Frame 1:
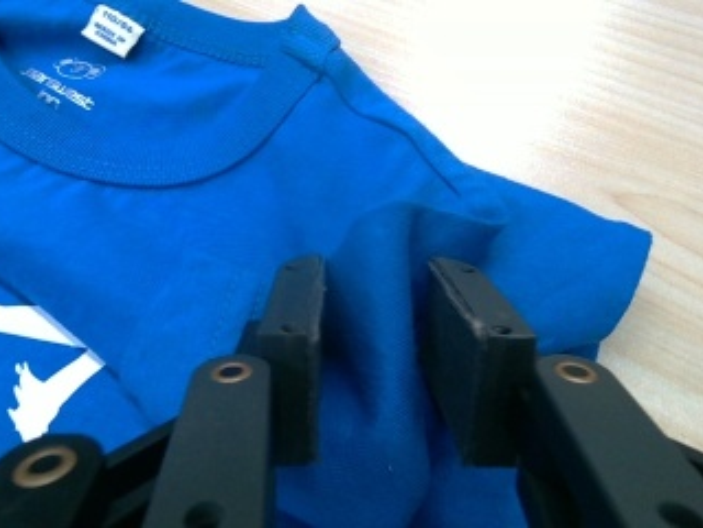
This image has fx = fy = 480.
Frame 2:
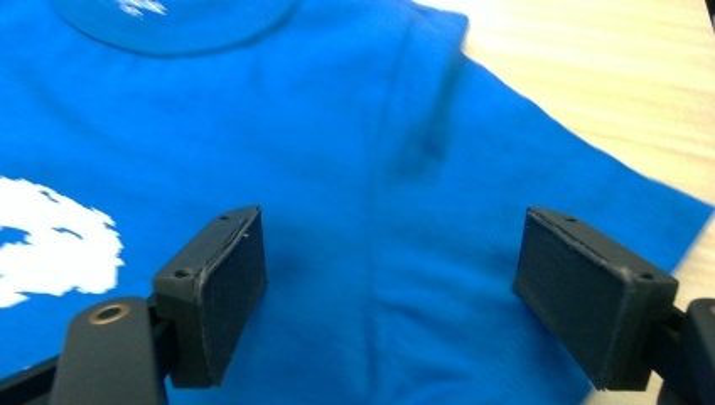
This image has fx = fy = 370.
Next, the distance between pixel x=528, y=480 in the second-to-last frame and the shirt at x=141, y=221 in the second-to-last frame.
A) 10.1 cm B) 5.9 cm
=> A)
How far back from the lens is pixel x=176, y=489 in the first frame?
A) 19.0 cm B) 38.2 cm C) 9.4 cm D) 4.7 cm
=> D)
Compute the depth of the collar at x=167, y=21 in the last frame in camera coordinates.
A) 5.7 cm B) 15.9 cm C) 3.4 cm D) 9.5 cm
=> B)
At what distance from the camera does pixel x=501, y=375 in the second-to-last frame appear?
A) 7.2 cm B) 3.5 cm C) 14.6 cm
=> A)
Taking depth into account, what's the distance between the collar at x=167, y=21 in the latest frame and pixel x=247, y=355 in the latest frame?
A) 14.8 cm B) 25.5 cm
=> A)
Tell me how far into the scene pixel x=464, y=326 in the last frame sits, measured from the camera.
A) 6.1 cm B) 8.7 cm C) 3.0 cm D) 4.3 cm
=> B)
